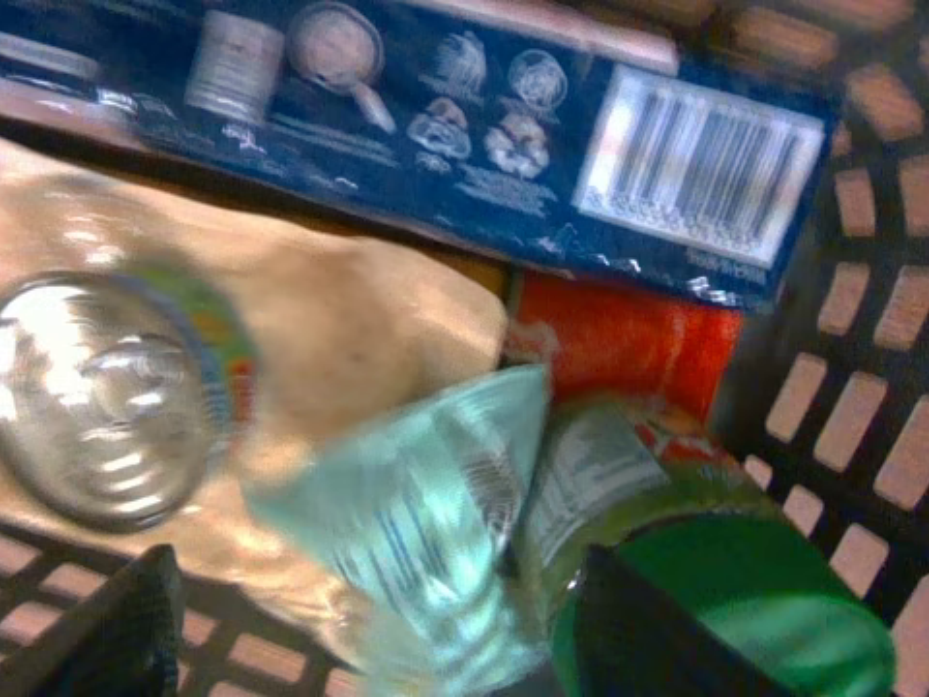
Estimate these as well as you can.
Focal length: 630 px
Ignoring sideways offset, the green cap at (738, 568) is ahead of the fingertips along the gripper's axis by 2.2 cm.
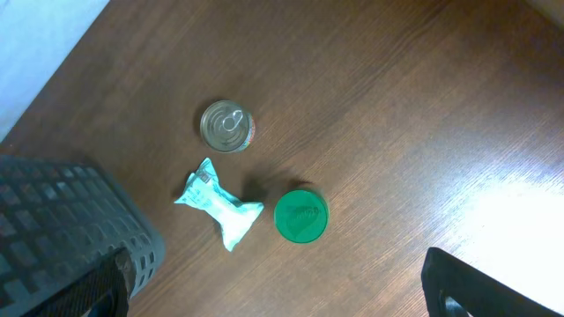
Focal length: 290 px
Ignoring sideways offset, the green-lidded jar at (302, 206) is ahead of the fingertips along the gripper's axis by 21.9 cm.
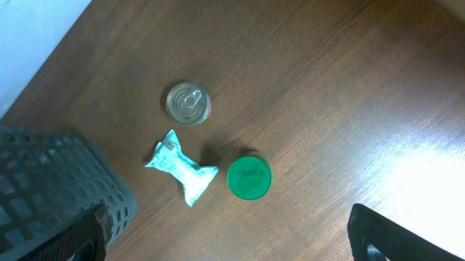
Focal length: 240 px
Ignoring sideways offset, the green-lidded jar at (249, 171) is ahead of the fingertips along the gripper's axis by 21.8 cm.
